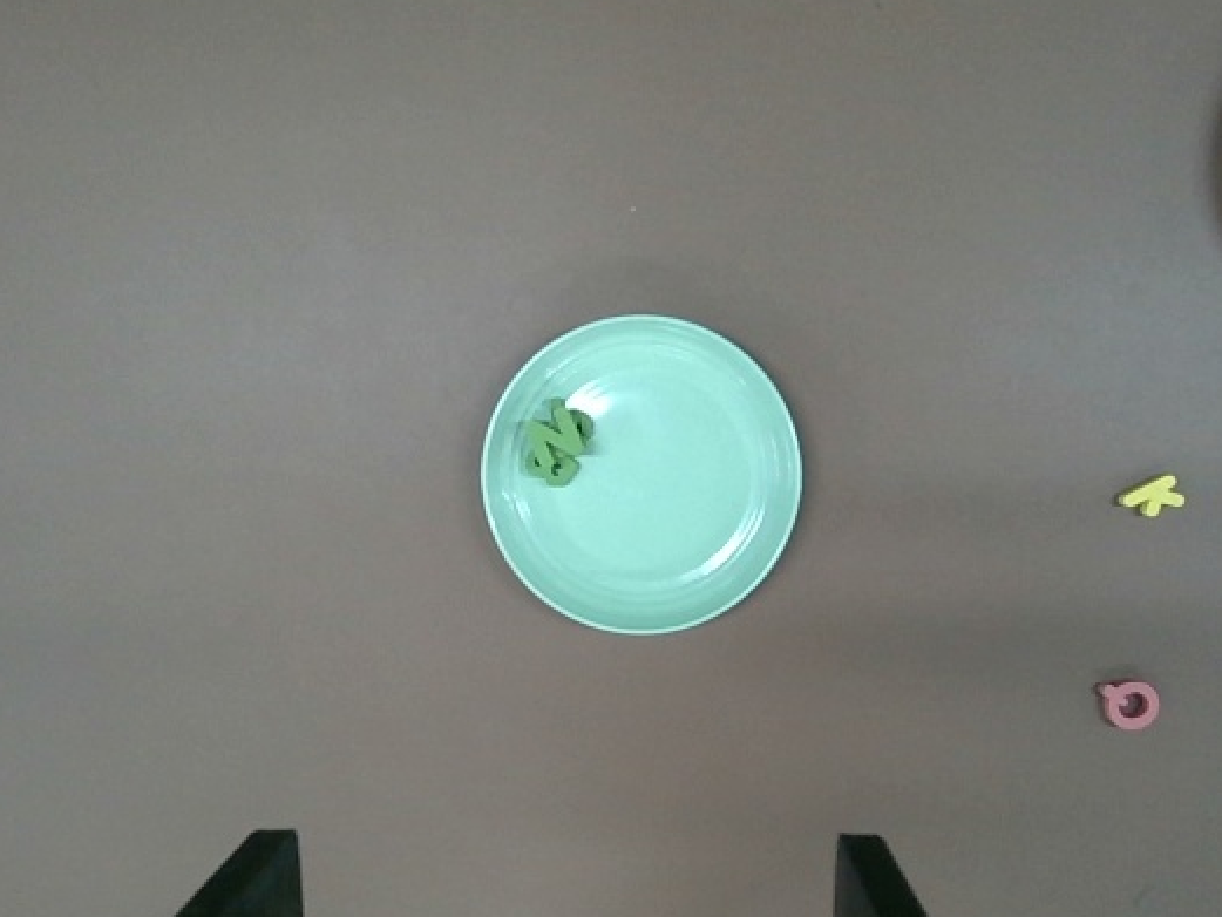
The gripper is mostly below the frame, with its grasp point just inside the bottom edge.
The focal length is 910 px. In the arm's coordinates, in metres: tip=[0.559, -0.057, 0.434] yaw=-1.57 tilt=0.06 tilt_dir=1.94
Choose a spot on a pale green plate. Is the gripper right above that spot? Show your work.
Pale green plate: pixel (671, 521)
Where the gripper would land: (648, 563)
Offset right in the image ~ 0.016 m
Offset up in the image ~ 0.027 m
Image right, in the arm's axes = (cos(yaw), sin(yaw)) = (cos(-1.57), sin(-1.57)) = (0.001, -1.000)
Image up, in the arm's axes = (-sin(yaw), cos(yaw)) = (1.000, 0.001)
Move = offset right * image right + offset up * image up = 0.016 * (0.001, -1.000) + 0.027 * (1.000, 0.001) = (0.027, -0.016) m
Target = tip + move = (0.559, -0.057) + (0.027, -0.016) = (0.586, -0.073) m
Distance to move = sqrt(0.027**2 + (-0.016)**2) = 0.031 m
Lined up (within 0.02 m)? 0.031 >= 0.02, so no
